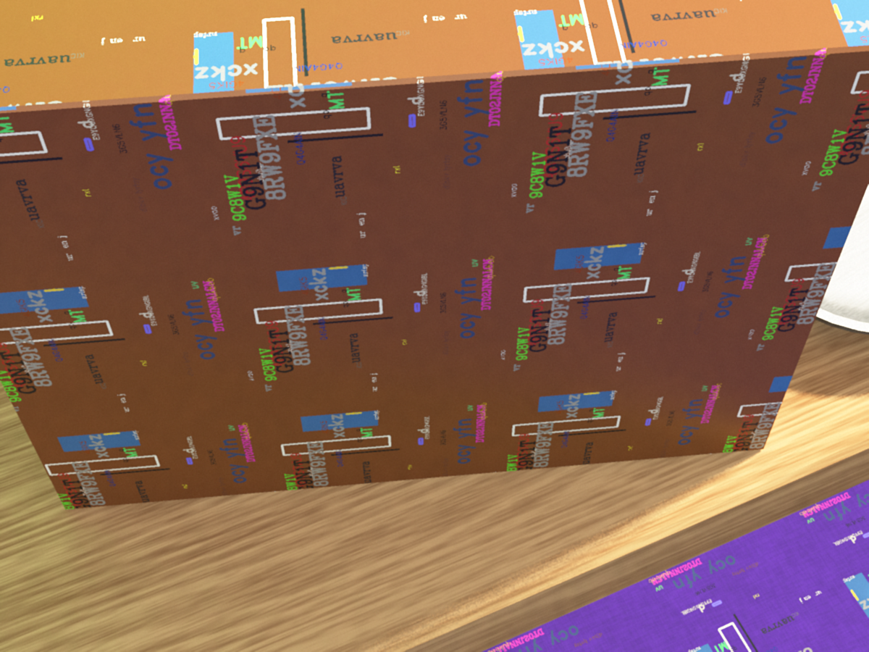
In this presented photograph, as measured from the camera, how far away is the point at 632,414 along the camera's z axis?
36.7 centimetres

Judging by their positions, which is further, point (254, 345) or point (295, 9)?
point (254, 345)

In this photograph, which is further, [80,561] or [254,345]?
[80,561]

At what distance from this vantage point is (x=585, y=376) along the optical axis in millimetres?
349

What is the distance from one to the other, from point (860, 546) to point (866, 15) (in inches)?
44.79

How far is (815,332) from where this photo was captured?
1.363ft

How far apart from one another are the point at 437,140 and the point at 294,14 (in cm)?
3.8

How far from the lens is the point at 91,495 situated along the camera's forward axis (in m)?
0.376

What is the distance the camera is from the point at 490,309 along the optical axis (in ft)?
1.050

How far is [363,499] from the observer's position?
0.383m

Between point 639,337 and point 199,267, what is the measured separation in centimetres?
11.2

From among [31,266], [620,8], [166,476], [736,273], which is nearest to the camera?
[620,8]

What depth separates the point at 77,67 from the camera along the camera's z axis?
0.258 m

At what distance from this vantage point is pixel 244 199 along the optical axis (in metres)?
0.279

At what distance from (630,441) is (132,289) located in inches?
5.99

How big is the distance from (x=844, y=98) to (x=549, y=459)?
0.149 metres

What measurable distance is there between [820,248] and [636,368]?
0.195ft

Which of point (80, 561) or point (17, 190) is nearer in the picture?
point (17, 190)

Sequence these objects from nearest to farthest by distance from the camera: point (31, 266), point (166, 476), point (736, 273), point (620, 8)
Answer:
point (620, 8)
point (31, 266)
point (736, 273)
point (166, 476)

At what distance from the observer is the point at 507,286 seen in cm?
31.3

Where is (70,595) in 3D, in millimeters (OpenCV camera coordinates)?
(-100, 74, 367)

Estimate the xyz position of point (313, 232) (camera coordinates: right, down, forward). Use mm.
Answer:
(-26, -20, 290)

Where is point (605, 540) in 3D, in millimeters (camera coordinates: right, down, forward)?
(48, 60, 376)
